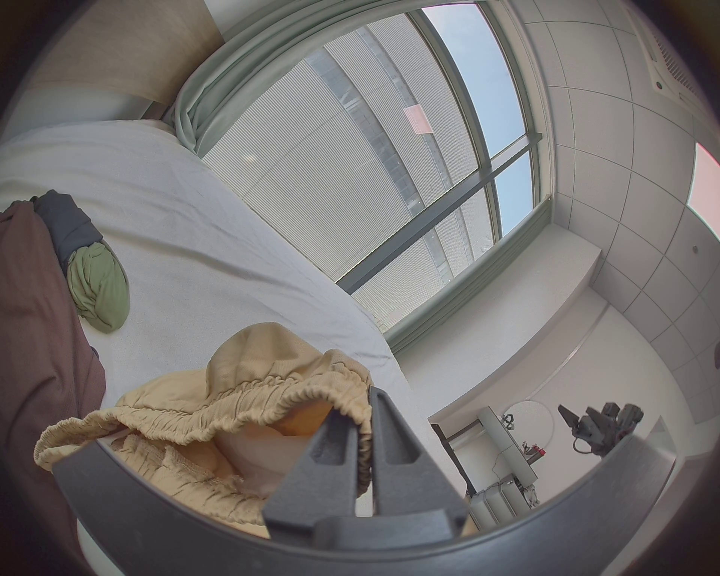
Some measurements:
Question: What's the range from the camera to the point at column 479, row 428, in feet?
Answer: ~5.1 feet

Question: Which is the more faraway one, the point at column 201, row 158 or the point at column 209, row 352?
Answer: the point at column 201, row 158

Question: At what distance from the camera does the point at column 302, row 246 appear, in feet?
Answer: ~4.3 feet

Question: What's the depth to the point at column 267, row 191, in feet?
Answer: ~3.3 feet

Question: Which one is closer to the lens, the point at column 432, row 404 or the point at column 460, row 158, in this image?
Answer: the point at column 460, row 158

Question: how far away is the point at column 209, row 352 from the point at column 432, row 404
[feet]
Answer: ~6.3 feet

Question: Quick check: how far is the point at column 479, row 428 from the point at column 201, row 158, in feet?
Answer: ~10.3 feet

